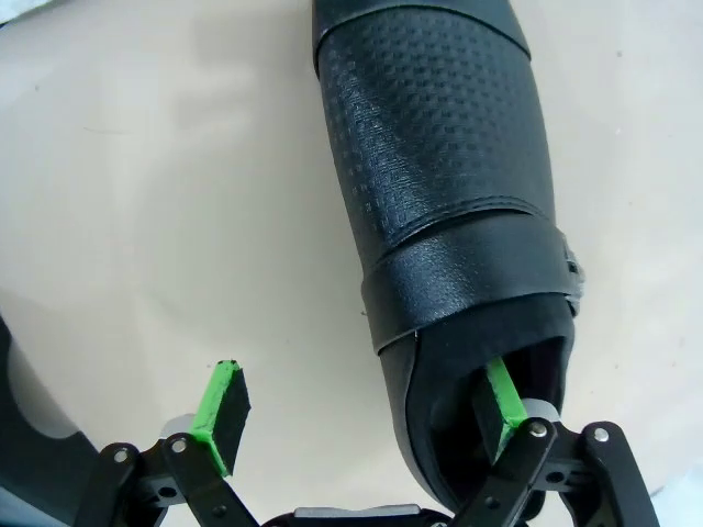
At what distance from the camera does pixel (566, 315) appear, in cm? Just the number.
10.0

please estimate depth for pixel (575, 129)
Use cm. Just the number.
16.9

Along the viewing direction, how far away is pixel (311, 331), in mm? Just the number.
199

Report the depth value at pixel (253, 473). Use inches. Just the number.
9.5

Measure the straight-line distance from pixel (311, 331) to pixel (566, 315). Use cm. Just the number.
12.8

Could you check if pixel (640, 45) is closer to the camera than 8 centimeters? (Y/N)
N

